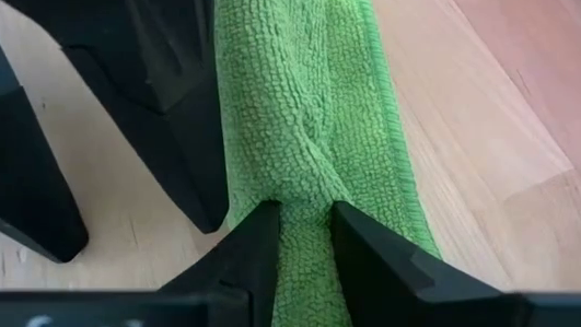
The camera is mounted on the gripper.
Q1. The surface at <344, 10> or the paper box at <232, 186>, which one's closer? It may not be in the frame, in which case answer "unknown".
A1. unknown

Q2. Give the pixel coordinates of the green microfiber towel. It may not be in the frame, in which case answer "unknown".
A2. <298, 94>

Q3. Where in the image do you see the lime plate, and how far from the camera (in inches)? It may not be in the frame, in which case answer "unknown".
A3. unknown

